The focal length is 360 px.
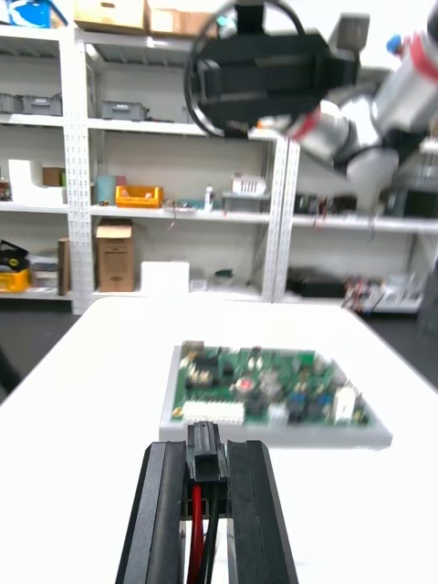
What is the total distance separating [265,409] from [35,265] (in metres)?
2.771

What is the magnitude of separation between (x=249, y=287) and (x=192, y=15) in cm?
191.4

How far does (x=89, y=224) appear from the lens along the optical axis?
8.472 feet

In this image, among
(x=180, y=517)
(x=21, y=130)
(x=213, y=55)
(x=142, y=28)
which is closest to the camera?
(x=180, y=517)

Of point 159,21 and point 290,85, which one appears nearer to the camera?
point 290,85

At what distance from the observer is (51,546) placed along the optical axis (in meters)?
0.339

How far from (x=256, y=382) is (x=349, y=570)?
0.191m

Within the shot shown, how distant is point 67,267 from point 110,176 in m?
0.765

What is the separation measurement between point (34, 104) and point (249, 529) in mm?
2930

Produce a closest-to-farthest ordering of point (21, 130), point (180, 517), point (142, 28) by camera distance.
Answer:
point (180, 517)
point (142, 28)
point (21, 130)

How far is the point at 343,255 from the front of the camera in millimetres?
3154

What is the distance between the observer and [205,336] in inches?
32.30

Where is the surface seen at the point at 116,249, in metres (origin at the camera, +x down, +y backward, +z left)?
(-0.306, -2.662, 0.740)

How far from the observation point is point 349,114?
0.506 metres

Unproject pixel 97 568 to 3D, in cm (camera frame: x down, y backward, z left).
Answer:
(25.4, -32.2, 10.8)

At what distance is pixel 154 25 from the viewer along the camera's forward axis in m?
2.149

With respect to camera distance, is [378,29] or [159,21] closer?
[159,21]

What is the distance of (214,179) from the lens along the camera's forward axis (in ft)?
9.960

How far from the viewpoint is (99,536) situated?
35.1 cm

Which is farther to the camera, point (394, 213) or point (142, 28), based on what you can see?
point (394, 213)

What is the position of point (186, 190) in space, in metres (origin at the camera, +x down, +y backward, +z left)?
(-0.855, -3.043, 0.249)

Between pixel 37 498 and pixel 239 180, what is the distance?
2.441m

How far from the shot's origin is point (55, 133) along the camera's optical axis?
2759 millimetres
